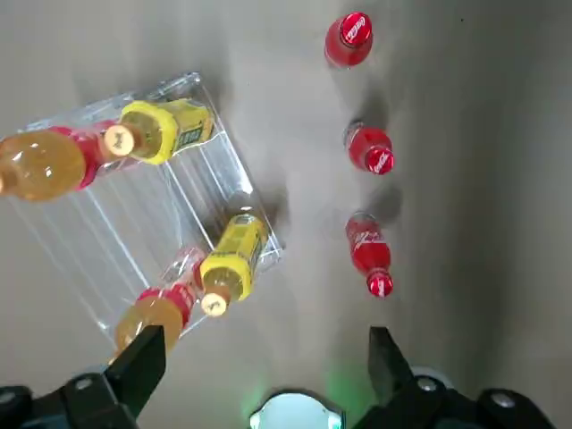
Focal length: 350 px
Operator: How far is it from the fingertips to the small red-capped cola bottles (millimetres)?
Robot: 318 millimeters
